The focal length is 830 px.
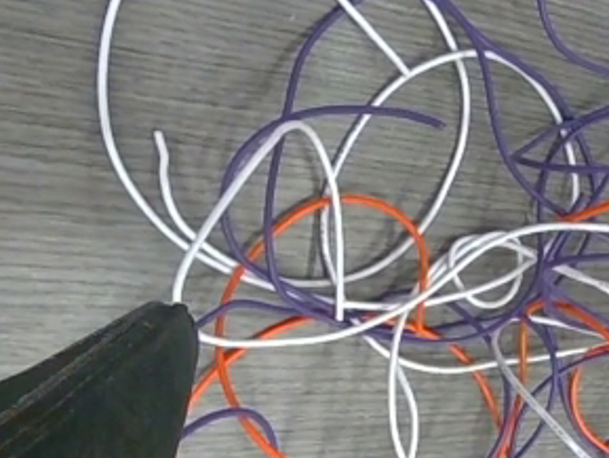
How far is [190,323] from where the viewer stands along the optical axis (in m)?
0.16

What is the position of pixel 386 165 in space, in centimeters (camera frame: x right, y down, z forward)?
(2.2, -1.7, 22.3)

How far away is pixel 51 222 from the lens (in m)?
0.20

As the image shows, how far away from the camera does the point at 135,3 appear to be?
193 millimetres

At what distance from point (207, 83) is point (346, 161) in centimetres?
4.1

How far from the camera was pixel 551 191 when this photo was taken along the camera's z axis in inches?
9.53

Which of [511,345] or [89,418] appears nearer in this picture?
[89,418]

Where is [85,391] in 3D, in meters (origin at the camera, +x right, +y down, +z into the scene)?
(-0.027, 0.021, 0.111)

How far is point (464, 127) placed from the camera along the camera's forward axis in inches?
8.88

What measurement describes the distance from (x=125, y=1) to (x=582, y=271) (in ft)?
0.51

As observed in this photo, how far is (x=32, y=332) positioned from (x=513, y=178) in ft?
0.44

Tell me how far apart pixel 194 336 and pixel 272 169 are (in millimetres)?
53

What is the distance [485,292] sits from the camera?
24.5 cm

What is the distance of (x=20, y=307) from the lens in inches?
8.12

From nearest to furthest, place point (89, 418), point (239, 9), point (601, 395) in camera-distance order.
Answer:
1. point (89, 418)
2. point (239, 9)
3. point (601, 395)

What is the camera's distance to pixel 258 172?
8.38 inches

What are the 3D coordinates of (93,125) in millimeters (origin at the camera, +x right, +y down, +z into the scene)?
(-47, -23, 198)

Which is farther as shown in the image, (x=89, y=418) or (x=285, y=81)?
(x=285, y=81)

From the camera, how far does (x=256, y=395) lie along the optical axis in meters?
0.23

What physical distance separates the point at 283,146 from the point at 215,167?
0.057 feet

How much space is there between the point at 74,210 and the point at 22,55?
36 mm

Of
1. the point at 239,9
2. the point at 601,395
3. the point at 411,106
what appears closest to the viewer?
the point at 239,9
